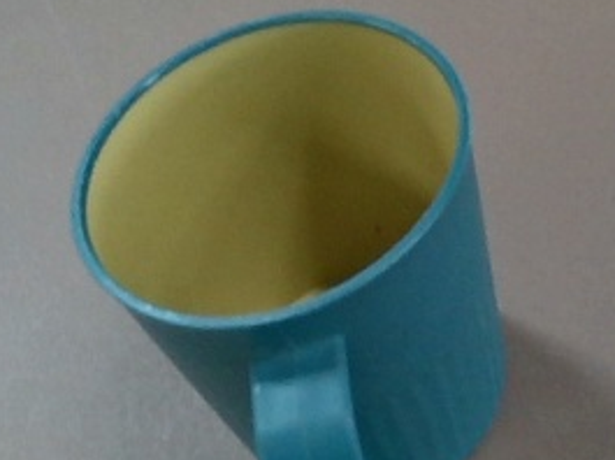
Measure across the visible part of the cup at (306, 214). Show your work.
True size ≈ 11.5 cm
Opposite edges: (181, 53), (482, 439)
Size in the image = sqrt((482 - 181)^2 + (439 - 53)^2) = 489 px
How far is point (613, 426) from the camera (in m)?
0.23
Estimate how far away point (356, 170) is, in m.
0.23
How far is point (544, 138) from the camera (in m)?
0.30
